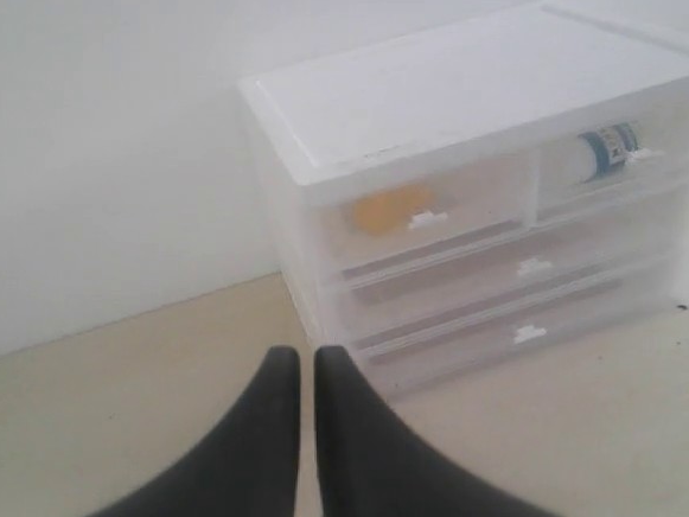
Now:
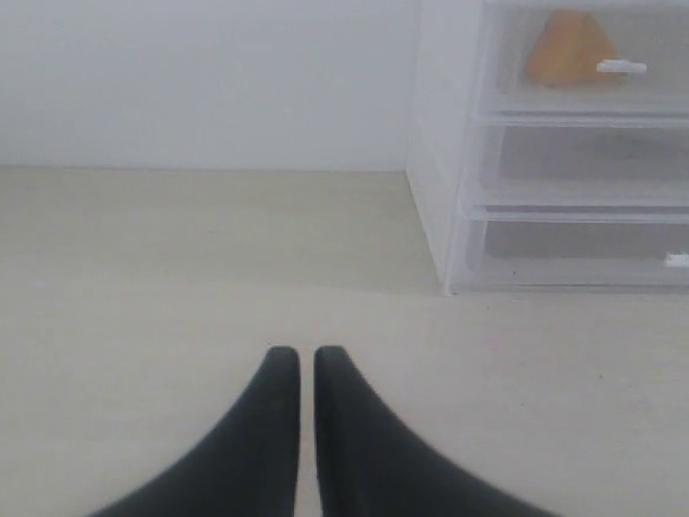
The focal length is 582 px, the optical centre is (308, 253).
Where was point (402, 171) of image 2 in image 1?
[279, 271]
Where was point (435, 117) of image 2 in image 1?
[290, 257]
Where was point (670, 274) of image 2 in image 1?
[521, 346]
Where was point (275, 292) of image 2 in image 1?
hidden
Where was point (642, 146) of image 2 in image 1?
[466, 263]
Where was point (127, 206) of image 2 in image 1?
[21, 404]
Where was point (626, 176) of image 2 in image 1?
[462, 287]
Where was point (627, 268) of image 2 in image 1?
[488, 350]
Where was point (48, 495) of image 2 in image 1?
out of view
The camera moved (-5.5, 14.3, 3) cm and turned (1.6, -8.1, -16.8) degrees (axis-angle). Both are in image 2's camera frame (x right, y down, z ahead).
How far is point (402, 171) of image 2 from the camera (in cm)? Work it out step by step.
Match in image 1: (279, 271)
Lens distortion: small
Without the rotation = (279, 271) rotated by (-1.6, 8.1, 16.8) degrees = (354, 290)
Disparity in y = 290 − 171 = 119 px
Pixels from centre = 290 − 253 = 37 px
Depth = (focal length × move down − pixels from centre × move ahead) ÷ disparity = (582 × 14.3 − 37 × 3) ÷ 119 = (8322.6 − 111) ÷ 119 = 8211.6 ÷ 119 = 69.0 cm
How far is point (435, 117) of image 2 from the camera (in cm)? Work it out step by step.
Match in image 1: (290, 257)
Lens distortion: small
Without the rotation = (290, 257) rotated by (-1.6, 8.1, 16.8) degrees = (369, 280)
Disparity in y = 280 − 117 = 163 px
Pixels from centre = 280 − 253 = 27 px
Depth = (focal length × move down − pixels from centre × move ahead) ÷ disparity = (582 × 14.3 − 27 × 3) ÷ 163 = (8322.6 − 81) ÷ 163 = 8241.6 ÷ 163 = 50.6 cm
